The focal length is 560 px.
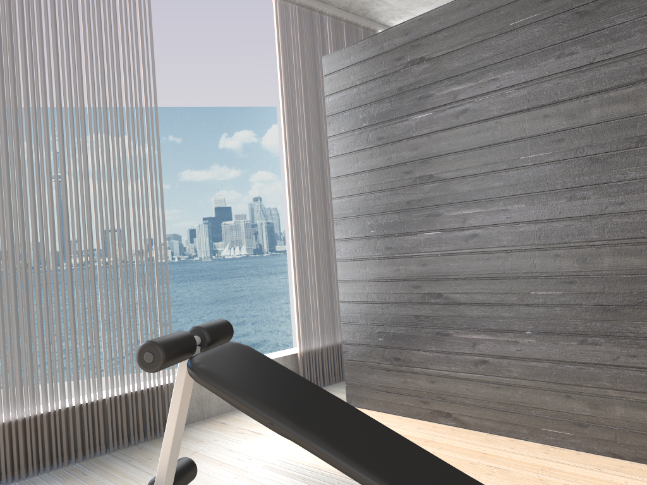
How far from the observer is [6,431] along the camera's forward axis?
252 centimetres

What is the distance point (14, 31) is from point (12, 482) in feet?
6.86

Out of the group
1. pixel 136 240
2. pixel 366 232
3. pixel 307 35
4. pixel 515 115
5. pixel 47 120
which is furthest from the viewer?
pixel 307 35

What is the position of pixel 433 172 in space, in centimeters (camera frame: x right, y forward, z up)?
(57, 291, 37)

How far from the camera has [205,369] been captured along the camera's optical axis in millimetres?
1430

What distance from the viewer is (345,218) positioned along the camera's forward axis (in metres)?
3.36

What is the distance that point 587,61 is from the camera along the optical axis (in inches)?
92.3

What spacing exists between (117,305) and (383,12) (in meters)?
2.97

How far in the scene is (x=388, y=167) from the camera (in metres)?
3.12

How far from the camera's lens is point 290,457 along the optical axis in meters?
2.60

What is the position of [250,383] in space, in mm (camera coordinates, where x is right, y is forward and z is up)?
(-192, 1473, -370)

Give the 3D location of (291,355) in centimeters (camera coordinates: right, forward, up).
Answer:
(-22, 383, -78)

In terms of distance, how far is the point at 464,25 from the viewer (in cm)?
274

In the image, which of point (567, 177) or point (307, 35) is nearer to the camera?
point (567, 177)

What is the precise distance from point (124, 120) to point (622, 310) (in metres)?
32.0

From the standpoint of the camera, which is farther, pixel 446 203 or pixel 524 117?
pixel 446 203

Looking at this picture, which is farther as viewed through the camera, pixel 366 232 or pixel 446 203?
pixel 366 232

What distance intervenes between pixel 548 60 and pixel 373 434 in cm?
183

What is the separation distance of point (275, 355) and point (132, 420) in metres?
1.14

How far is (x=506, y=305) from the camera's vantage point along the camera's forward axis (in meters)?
2.65

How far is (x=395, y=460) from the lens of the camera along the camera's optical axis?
1.43 m

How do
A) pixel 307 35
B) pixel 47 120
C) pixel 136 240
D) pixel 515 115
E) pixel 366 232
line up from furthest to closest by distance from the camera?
pixel 307 35
pixel 366 232
pixel 136 240
pixel 47 120
pixel 515 115

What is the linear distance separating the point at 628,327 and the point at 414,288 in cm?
106
